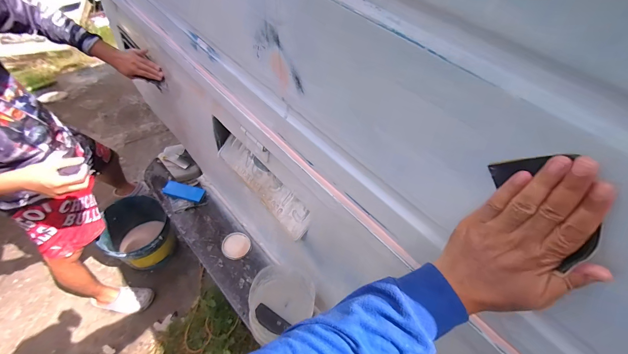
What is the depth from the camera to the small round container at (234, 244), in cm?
95.6
